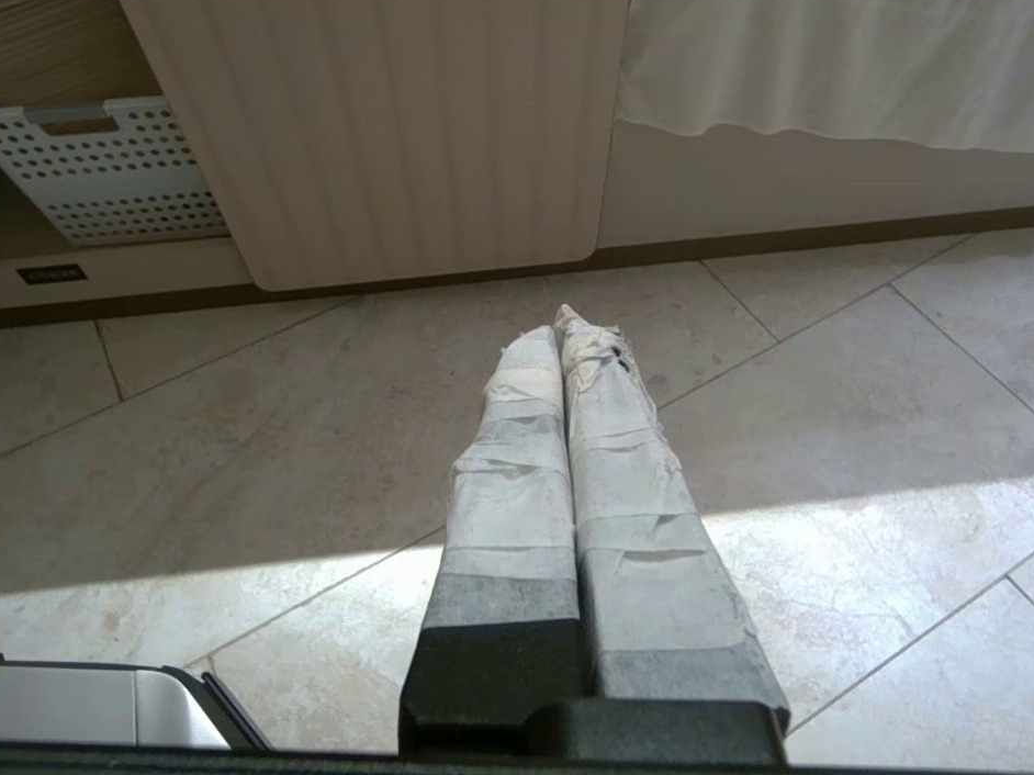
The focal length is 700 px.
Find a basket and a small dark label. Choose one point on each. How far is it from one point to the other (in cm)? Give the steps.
Basket: at (111, 180), depth ≈ 77.1 cm
Small dark label: at (53, 273), depth ≈ 80.7 cm
Gap across the image ≈ 13.1 cm
Depth gap = 80.7 − 77.1 = 3.6 cm
Straight-line distance = √(gap across the image² + depth gap²) = √(13.1² + 3.6²) = 13.6 cm
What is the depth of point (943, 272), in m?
0.89
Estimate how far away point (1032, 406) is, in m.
0.78
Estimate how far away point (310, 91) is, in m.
0.62
